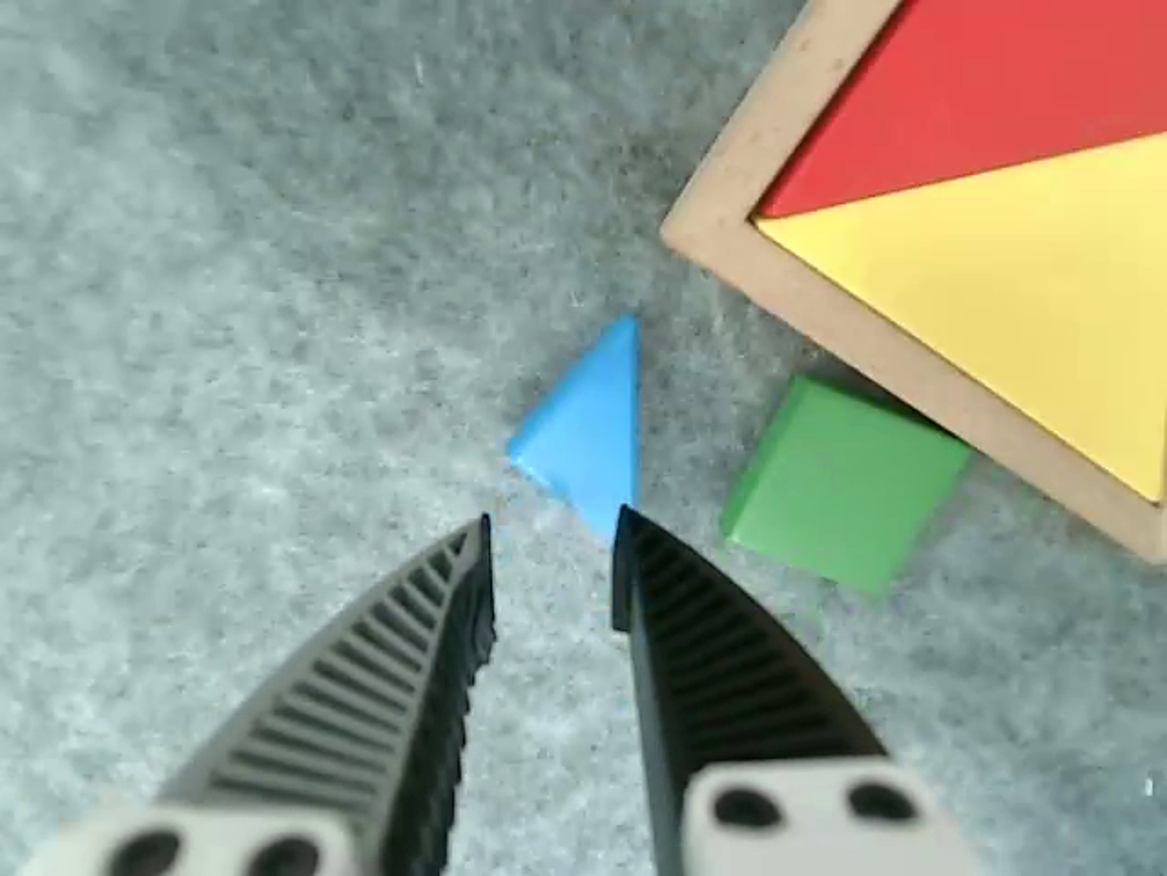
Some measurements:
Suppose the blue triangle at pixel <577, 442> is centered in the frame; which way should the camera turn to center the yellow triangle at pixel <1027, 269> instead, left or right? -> right
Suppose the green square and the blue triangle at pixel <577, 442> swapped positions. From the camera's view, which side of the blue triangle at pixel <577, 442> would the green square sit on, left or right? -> left
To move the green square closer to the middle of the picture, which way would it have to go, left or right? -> left
